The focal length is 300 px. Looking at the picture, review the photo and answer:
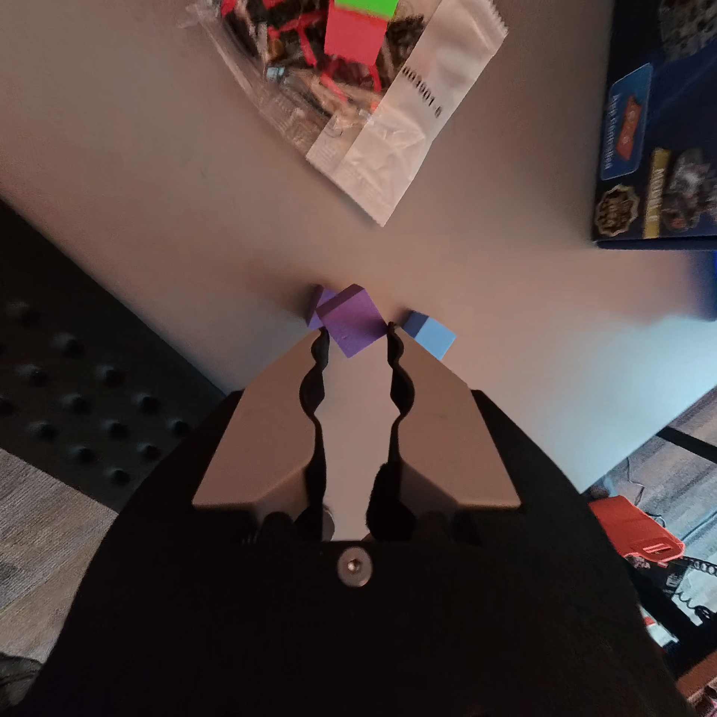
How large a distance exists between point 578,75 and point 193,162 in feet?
0.775

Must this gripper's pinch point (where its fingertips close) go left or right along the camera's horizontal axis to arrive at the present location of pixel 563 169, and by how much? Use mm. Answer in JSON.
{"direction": "right", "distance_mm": 138}

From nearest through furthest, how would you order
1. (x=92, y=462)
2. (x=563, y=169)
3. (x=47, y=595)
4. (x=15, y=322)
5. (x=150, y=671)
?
(x=150, y=671), (x=15, y=322), (x=92, y=462), (x=563, y=169), (x=47, y=595)

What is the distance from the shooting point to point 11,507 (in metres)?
0.875

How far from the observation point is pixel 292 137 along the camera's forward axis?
0.156m

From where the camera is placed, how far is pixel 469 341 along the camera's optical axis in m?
0.228

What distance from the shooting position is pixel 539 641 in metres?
0.042

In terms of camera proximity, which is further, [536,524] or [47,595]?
[47,595]

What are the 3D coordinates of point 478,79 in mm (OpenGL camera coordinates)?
(69, 162, -174)

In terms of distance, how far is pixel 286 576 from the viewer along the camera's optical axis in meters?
0.048

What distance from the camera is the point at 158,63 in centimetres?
14.1

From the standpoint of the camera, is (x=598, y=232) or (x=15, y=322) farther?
(x=598, y=232)

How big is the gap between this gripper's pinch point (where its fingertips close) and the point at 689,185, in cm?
19.2

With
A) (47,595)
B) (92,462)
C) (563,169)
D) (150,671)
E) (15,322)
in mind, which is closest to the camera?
(150,671)

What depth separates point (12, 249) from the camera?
0.137 meters

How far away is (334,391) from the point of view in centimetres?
21.4

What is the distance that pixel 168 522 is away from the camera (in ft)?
0.193

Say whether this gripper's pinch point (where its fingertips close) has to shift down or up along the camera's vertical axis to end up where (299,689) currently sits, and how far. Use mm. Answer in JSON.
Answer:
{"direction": "down", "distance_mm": 57}

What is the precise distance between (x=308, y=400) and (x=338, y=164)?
13.8cm

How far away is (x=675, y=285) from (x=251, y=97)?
350mm

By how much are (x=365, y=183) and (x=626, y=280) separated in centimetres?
22.9

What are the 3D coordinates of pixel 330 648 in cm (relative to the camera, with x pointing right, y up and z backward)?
(-0.4, -4.0, -4.1)

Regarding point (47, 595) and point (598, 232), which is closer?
point (598, 232)

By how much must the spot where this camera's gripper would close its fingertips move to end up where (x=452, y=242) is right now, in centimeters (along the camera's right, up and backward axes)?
(6.3, 6.3, -4.9)

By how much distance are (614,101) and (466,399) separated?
23.4 centimetres

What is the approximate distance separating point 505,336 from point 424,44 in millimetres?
184

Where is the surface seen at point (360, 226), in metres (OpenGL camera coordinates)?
(0.001, 0.081, -0.185)
